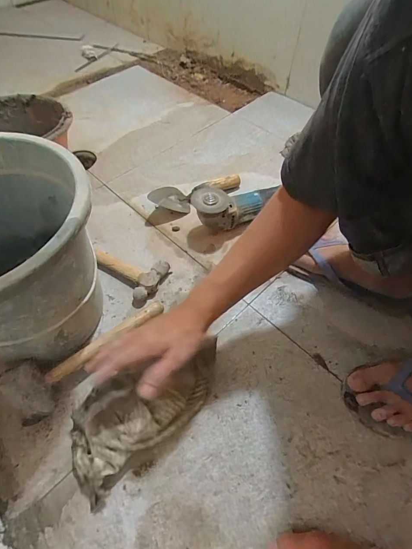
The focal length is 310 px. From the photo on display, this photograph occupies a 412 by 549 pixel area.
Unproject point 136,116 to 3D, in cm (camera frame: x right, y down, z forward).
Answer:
(-25.0, -56.9, 110.8)

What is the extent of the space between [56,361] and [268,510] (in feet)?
1.31

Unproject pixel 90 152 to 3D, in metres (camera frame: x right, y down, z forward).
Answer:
(-0.349, -0.368, 0.926)

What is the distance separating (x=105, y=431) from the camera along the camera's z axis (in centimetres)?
45.1

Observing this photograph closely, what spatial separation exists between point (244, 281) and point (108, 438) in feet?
0.98

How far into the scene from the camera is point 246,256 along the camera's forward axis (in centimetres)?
43.8

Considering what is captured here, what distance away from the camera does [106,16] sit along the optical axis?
1.46m

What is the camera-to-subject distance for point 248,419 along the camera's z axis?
513 millimetres

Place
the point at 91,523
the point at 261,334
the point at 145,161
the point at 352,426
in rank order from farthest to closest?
the point at 145,161 → the point at 261,334 → the point at 352,426 → the point at 91,523

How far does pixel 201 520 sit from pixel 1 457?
0.31 meters

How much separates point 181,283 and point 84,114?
788 millimetres

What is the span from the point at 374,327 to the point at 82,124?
1.03 metres

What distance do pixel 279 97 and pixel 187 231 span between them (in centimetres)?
68.5

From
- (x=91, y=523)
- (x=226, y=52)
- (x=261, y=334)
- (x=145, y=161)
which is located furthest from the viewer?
(x=226, y=52)

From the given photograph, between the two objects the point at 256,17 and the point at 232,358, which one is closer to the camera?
the point at 232,358

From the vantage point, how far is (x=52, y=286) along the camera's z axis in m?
0.40

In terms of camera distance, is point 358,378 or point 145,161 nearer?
point 358,378

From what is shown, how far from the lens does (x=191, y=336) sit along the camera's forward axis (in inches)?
17.01

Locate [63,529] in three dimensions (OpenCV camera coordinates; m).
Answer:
(-0.194, 0.345, 0.427)

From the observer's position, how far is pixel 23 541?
0.42 meters

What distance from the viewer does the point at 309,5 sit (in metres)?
0.90

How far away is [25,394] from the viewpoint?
1.486ft
